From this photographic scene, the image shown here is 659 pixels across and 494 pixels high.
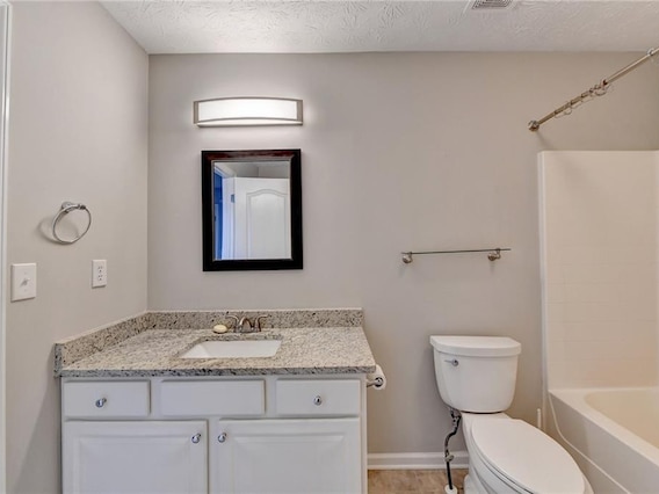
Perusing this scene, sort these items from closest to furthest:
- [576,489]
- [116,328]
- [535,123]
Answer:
[576,489], [116,328], [535,123]

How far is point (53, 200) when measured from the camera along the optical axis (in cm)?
129

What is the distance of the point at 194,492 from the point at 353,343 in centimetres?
79

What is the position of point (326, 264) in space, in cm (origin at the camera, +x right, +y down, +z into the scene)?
(-2, 10, 193)

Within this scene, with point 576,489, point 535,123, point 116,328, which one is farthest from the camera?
point 535,123

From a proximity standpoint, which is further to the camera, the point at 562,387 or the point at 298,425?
the point at 562,387

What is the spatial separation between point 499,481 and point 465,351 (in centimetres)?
55

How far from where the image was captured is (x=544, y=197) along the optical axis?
190 cm

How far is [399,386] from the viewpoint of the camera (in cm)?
193

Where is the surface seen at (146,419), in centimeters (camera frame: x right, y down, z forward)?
(-65, 62, 130)

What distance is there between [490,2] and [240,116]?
48.8 inches

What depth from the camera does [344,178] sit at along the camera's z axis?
6.36ft

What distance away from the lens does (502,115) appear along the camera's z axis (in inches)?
76.7

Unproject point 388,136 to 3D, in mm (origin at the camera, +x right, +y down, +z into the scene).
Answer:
(315, -596, 1944)

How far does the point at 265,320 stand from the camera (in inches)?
74.6

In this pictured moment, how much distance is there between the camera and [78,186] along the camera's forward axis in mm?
1406

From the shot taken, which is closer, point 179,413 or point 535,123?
point 179,413

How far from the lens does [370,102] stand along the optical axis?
6.39 ft

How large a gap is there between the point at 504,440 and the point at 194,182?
6.16 feet

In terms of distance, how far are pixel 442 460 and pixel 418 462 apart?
128mm

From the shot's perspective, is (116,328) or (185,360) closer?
(185,360)

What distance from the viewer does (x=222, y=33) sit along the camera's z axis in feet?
5.75

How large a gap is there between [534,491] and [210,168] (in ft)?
6.33
